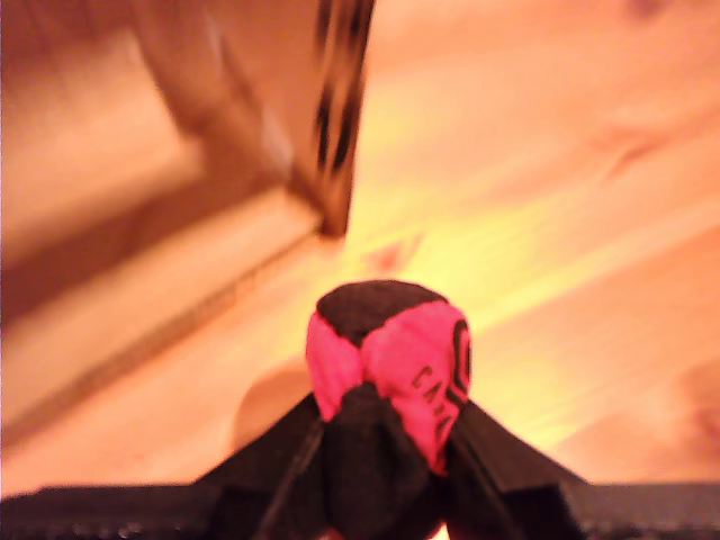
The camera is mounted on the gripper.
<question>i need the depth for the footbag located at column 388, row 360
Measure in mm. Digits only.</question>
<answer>85</answer>
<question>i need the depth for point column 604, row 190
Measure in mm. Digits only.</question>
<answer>222</answer>
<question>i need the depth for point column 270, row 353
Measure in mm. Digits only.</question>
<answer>168</answer>
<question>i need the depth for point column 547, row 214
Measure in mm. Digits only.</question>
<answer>212</answer>
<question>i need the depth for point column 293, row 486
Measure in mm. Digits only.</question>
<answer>79</answer>
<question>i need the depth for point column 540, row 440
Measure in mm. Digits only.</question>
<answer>162</answer>
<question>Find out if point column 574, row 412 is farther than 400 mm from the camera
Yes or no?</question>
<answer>No</answer>
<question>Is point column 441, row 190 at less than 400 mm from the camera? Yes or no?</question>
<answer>Yes</answer>
